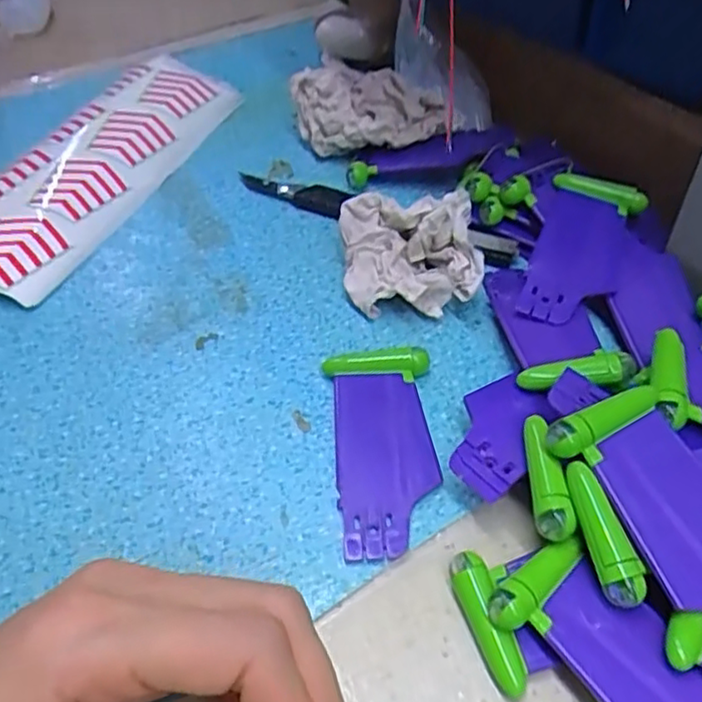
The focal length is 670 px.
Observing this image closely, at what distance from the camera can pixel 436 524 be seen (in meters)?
0.243

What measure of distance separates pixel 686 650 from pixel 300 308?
204 millimetres

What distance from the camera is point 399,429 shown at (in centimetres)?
26.2

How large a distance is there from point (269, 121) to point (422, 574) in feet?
1.009

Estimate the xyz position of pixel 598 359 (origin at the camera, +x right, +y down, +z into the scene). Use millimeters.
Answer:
(95, 3, 257)

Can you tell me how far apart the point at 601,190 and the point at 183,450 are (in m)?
0.230

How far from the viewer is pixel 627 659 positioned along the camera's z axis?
0.195 metres

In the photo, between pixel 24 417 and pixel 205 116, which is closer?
pixel 24 417

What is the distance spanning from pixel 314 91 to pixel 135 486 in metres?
0.253

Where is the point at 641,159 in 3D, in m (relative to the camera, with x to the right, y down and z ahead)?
(0.143, -0.095, 0.331)

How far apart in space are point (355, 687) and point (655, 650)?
0.090 m

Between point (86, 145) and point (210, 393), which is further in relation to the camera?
point (86, 145)

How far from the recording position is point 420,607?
22.1 centimetres

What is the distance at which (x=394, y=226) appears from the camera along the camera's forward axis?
30.8cm

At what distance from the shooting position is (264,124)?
428 mm

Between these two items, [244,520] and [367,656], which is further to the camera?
[244,520]

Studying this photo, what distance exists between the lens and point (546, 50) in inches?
13.91

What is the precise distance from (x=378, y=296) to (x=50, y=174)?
0.673 feet

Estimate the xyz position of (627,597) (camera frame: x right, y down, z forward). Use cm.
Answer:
(8.3, 7.4, 20.0)

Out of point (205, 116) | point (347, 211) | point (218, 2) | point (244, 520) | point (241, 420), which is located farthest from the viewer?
point (218, 2)

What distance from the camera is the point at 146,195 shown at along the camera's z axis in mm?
379

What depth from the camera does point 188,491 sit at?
9.97 inches

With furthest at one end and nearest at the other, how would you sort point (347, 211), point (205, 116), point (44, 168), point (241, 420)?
1. point (205, 116)
2. point (44, 168)
3. point (347, 211)
4. point (241, 420)
